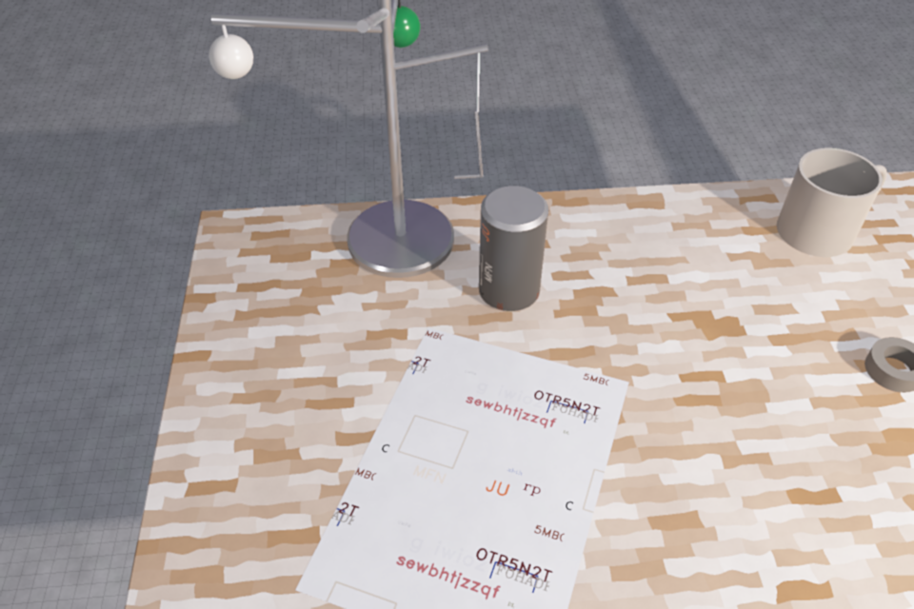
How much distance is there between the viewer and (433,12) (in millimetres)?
2844

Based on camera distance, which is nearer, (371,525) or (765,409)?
(371,525)

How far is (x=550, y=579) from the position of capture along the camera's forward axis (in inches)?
26.18

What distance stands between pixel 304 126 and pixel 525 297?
1710mm

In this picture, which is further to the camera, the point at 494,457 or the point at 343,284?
the point at 343,284

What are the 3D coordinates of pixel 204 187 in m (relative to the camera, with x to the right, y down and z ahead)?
(-0.680, -0.314, 2.203)

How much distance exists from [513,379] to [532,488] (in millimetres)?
121

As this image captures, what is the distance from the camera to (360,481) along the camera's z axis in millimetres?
727

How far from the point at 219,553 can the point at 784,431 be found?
516 mm

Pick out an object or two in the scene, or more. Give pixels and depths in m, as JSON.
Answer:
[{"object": "can", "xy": [511, 247], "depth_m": 0.790}]

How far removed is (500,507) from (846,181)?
55.8 cm

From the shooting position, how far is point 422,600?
0.653 meters

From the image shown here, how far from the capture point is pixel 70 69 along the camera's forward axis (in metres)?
2.600

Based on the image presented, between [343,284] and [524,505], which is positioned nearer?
[524,505]

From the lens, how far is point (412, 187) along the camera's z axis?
7.223 feet

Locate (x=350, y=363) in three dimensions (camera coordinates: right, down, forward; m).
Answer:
(-0.106, 0.059, 0.817)

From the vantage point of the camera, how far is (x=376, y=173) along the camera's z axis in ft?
7.360

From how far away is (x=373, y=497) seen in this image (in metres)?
0.716
